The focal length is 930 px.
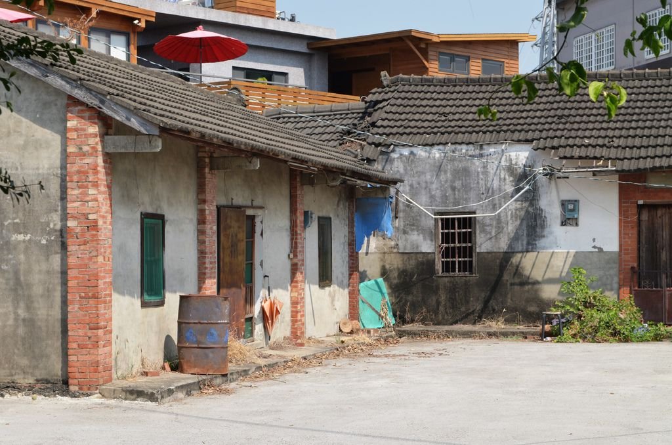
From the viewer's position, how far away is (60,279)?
1080 cm

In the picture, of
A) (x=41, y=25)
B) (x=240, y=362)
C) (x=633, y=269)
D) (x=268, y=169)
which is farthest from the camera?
(x=41, y=25)

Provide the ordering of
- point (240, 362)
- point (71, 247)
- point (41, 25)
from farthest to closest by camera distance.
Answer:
point (41, 25) → point (240, 362) → point (71, 247)

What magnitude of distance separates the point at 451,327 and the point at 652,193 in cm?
489

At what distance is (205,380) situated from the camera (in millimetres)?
11445

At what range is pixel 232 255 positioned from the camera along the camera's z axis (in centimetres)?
1434

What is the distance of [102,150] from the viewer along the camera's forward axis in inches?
419

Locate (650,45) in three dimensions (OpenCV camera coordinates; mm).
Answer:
(1202, -677, 3572)

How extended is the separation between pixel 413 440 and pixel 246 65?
29126mm

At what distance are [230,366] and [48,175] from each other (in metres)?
3.62

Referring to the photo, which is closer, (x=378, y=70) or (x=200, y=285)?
(x=200, y=285)

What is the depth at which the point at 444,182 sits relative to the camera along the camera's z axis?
19.9 metres

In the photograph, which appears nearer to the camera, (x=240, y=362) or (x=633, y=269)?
(x=240, y=362)

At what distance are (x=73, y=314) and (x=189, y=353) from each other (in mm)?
1725

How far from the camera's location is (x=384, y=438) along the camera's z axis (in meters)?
8.04

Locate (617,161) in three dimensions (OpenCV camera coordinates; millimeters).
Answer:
(5594, -1208, 18562)

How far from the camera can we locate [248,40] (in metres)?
35.8

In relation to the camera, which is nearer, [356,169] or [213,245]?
[213,245]

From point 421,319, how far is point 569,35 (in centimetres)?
2509

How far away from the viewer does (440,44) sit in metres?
37.2

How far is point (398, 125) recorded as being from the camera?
20688 mm

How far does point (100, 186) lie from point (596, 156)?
1133 cm

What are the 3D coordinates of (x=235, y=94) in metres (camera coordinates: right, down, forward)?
(-2.14, -2.73, 19.98)
